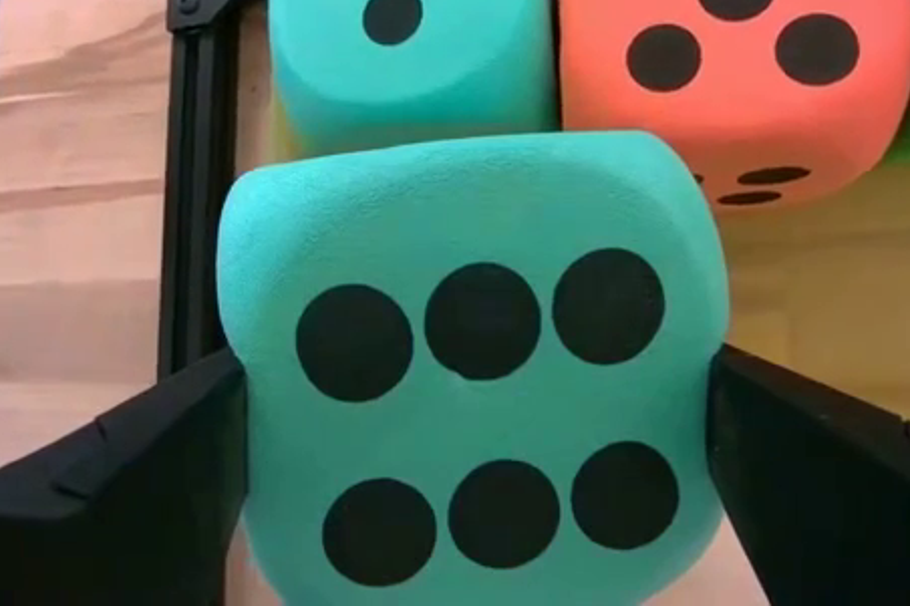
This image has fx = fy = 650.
(1) Excluding the object nearer the right edge of the view, which one remains, the teal die at pixel (472,365) or the orange die at pixel (737,29)?
Solution: the teal die
(2) Does the orange die at pixel (737,29) fail to be nearer the camera than the teal die at pixel (472,365)?
Solution: yes
(3) In a 1x2 grid whose cells are indexed by increasing x, which cell contains the orange die at pixel (737,29), column 1 or column 0?
Solution: column 1
